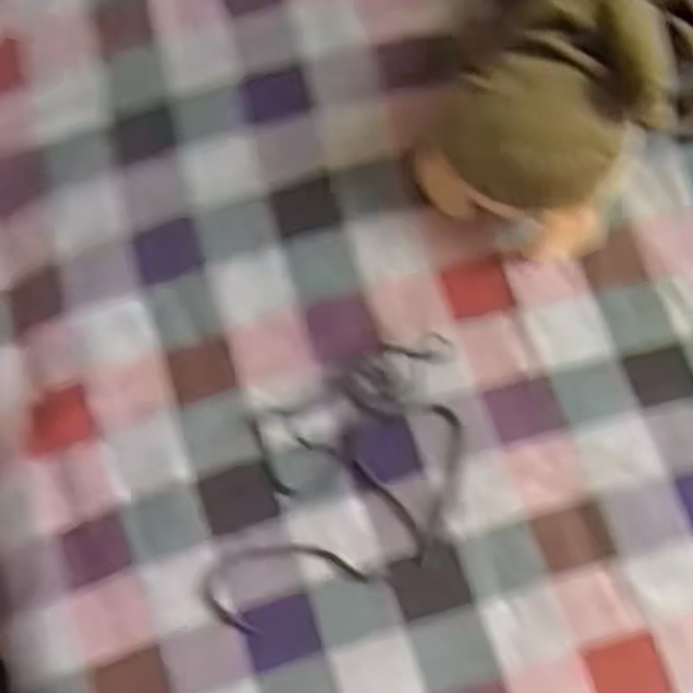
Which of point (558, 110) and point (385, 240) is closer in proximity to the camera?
point (558, 110)

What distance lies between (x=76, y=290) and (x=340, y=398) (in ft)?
0.680

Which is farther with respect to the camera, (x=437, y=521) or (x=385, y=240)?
(x=385, y=240)

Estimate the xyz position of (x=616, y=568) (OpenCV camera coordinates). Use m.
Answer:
(0.180, 0.148, 0.623)

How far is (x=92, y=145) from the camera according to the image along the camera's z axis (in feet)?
2.513

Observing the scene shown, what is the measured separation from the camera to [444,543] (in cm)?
64.4

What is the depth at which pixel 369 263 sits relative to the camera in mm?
721

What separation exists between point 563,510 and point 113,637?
31.3cm

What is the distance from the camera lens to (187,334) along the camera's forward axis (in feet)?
2.351

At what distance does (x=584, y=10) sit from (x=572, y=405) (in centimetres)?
26.7

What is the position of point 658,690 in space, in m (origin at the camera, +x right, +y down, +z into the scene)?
(0.200, 0.221, 0.586)

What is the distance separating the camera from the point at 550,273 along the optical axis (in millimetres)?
698

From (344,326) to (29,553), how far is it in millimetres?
262

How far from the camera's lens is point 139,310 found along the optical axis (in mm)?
721

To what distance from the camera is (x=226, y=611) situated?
0.651m

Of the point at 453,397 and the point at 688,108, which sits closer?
the point at 453,397

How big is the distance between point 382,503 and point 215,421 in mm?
130

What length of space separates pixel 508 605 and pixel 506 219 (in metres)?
0.265

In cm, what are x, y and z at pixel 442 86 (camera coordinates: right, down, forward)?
(7.3, -18.8, 74.0)

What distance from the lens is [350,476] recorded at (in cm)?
67.1

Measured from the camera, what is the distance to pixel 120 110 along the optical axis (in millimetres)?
763
